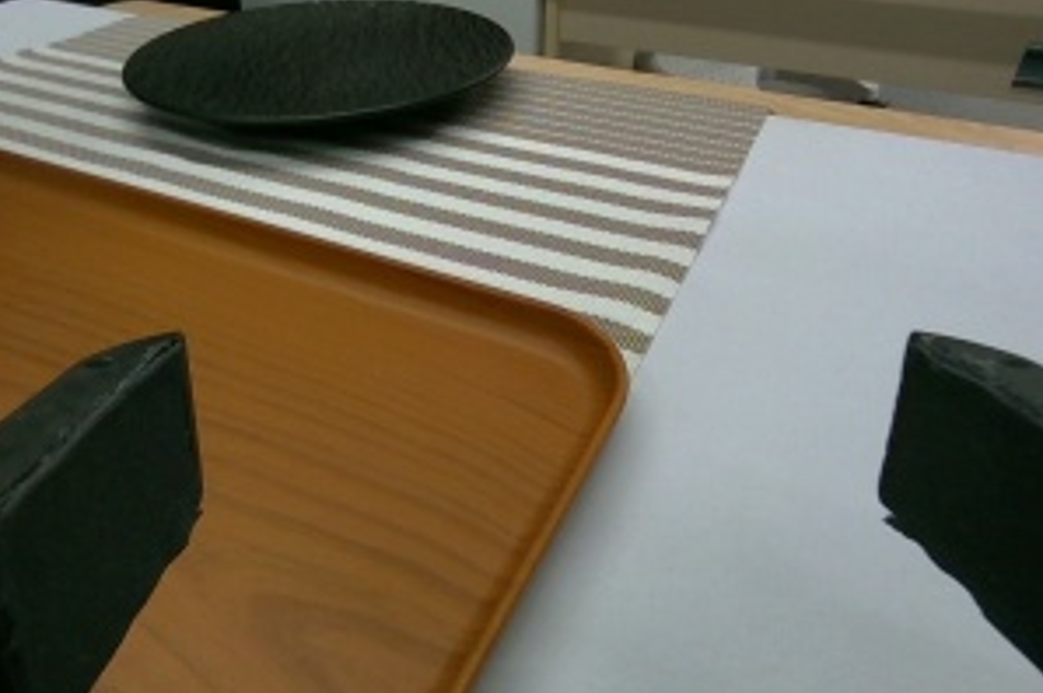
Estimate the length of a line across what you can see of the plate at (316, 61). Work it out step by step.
Physical size ≈ 20.4 cm
Edges: (124, 82), (514, 43)
Size in pixels = √((514 - 124)² + (82 - 43)²) = 392 px
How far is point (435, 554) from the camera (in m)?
0.17
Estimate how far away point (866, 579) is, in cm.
16.9
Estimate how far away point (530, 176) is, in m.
0.34
